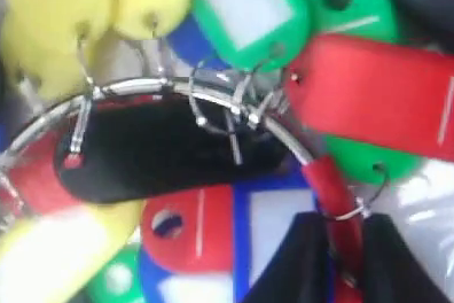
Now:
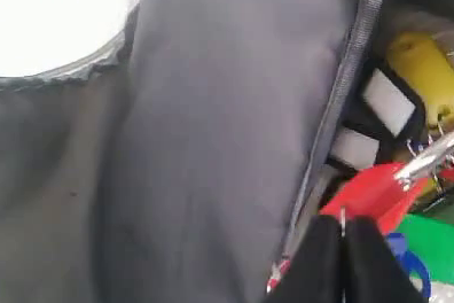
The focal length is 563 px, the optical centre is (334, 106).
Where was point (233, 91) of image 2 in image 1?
out of view
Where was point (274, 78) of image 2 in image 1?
out of view
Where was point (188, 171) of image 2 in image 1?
out of view
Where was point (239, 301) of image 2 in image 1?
out of view
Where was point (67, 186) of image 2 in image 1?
out of view
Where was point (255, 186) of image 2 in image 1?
out of view
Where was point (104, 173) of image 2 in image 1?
out of view
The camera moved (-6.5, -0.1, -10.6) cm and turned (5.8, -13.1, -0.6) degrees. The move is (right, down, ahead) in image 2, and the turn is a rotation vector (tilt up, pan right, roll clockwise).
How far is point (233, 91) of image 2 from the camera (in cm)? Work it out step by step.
Same point in image 1: out of view, so can't triangulate
Depth by eye ~ 23.6 cm
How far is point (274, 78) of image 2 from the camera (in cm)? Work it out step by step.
Same point in image 1: out of view, so can't triangulate
Depth by eye ~ 21.9 cm
